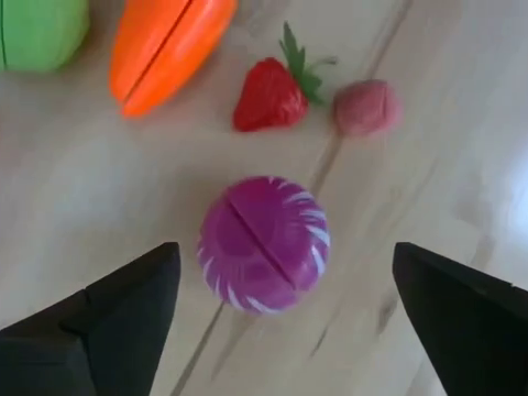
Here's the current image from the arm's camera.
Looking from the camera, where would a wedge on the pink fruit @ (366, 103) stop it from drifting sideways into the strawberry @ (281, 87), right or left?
Left

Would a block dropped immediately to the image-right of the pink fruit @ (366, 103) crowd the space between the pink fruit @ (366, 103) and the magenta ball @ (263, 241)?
No

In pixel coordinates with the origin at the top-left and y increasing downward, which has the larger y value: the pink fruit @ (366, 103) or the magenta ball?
The magenta ball

